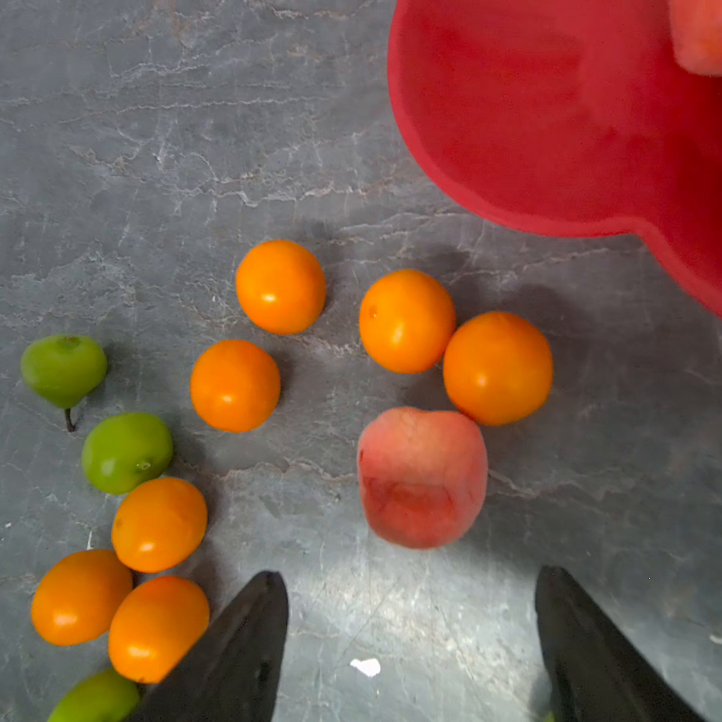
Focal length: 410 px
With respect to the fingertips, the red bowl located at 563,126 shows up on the right side of the frame.
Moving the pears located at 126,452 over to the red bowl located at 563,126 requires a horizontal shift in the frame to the right.
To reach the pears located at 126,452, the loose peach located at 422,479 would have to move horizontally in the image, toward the left.
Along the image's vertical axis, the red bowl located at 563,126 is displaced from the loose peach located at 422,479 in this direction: up.
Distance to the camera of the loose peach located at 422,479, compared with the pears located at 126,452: closer.
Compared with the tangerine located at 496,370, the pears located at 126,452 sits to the left in the photo.
